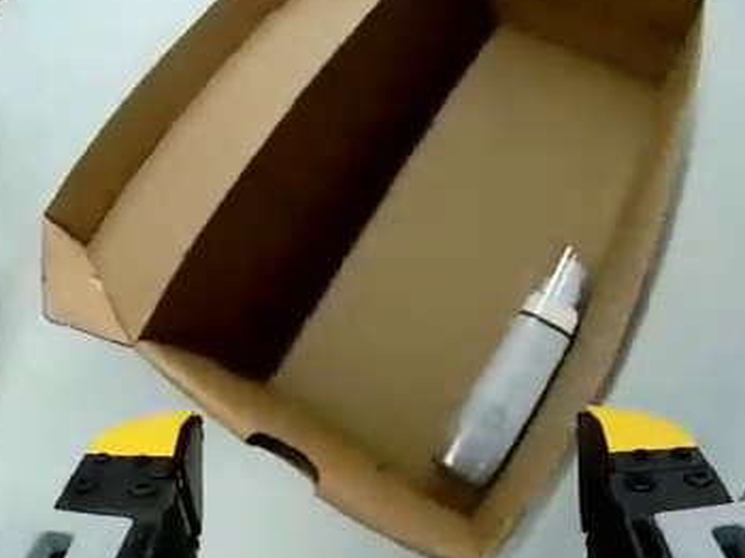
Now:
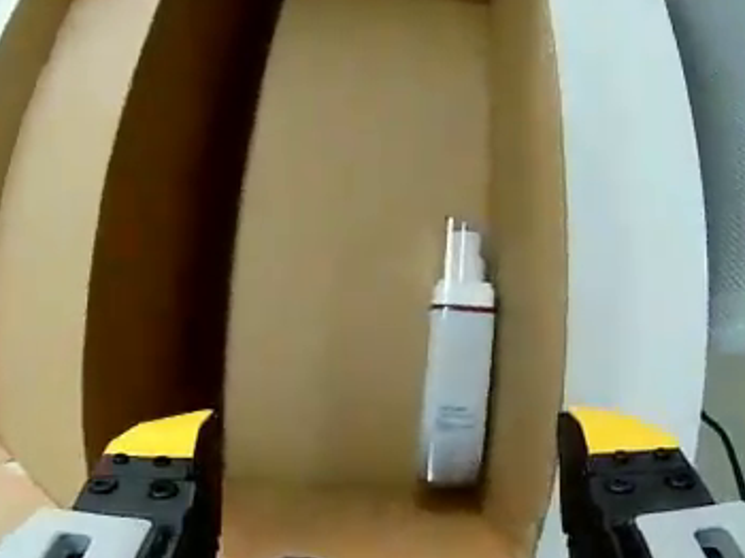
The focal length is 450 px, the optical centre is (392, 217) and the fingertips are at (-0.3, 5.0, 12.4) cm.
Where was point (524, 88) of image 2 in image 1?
[659, 157]
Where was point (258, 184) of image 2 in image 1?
[415, 169]
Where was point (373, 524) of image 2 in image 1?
[366, 466]
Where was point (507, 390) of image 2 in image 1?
[551, 406]
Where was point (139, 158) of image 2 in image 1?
[321, 109]
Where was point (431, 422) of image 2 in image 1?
[470, 415]
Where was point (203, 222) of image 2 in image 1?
[356, 180]
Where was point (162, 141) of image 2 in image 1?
[352, 96]
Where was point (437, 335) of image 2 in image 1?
[514, 338]
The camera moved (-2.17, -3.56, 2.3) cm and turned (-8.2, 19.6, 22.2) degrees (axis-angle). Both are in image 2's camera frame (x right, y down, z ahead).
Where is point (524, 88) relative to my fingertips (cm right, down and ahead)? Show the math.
Same point in image 1: (659, 157)
Lens distortion: too large to triangulate
Estimated depth ≈ 18.3 cm
Right of the camera ≈ 5.7 cm
Down from the camera ≈ -5.6 cm
Offset = (right, down, depth) - fingertips = (5.7, -5.6, 18.3) - (-0.3, 5.0, 12.4) = (6.0, -10.6, 5.9) cm
Would closing now pinch that exact spot? no
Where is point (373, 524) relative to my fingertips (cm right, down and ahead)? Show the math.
Same point in image 1: (366, 466)
Lens distortion: too large to triangulate
Estimated depth ≈ 15.2 cm
Right of the camera ≈ -0.8 cm
Down from the camera ≈ 12.5 cm
Offset = (right, down, depth) - fingertips = (-0.8, 12.5, 15.2) - (-0.3, 5.0, 12.4) = (-0.5, 7.5, 2.8) cm
Would closing now pinch that exact spot? no
